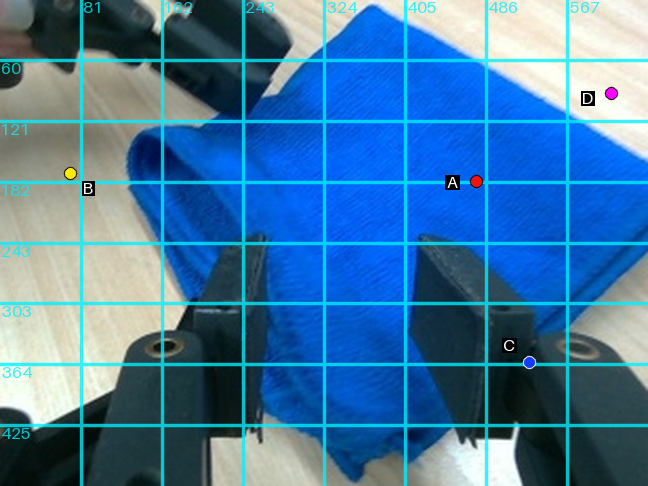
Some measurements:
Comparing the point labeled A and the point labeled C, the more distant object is the point labeled A.
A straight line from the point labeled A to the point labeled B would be 7 inches long.
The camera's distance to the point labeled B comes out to 9 inches.
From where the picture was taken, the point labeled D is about 8 inches away.
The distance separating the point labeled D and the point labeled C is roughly 7 inches.
